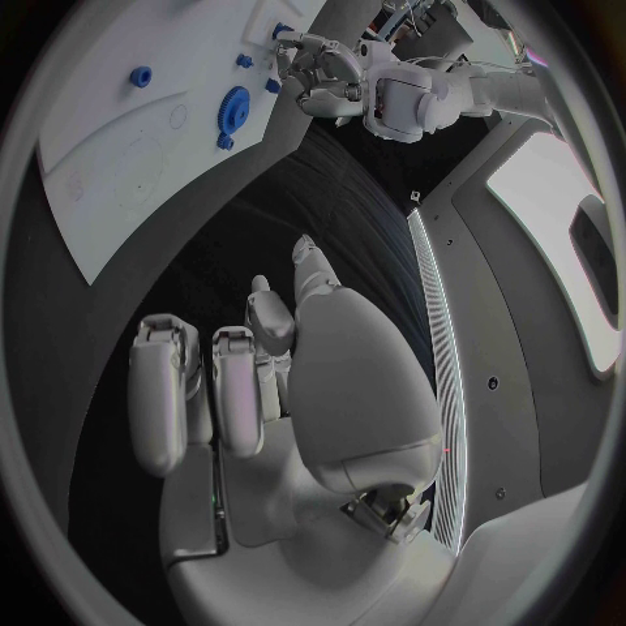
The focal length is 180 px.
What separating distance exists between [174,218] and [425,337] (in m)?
1.727

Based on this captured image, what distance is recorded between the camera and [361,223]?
4.220ft

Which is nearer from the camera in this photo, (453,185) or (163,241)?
(163,241)

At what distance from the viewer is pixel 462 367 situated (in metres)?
1.030

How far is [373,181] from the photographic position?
2079 mm

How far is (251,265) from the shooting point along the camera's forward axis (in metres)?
0.584

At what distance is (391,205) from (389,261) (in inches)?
53.95

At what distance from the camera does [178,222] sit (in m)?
0.226

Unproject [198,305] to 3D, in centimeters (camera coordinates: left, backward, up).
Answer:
(30.7, -44.1, 1.6)

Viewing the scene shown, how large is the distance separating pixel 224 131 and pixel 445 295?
1953 mm

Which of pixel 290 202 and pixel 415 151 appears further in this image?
pixel 415 151

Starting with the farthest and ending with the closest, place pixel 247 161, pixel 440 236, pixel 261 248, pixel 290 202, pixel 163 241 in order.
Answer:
1. pixel 440 236
2. pixel 290 202
3. pixel 261 248
4. pixel 247 161
5. pixel 163 241

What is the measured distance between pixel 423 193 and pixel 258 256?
10.340 ft

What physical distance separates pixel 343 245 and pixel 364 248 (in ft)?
0.808

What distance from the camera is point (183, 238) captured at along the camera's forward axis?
0.264 metres

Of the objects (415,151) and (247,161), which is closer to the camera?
(247,161)

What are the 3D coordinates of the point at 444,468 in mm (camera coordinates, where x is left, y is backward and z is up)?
(-938, -805, -862)

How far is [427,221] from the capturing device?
2141 millimetres

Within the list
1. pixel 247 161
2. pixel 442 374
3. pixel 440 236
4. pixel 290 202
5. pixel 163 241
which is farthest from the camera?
pixel 440 236

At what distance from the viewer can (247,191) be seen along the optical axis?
678 mm

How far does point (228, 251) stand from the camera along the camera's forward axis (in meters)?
0.547

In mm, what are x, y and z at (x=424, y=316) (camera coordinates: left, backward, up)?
(-1142, -1498, -28)

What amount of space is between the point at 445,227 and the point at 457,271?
69.5 cm
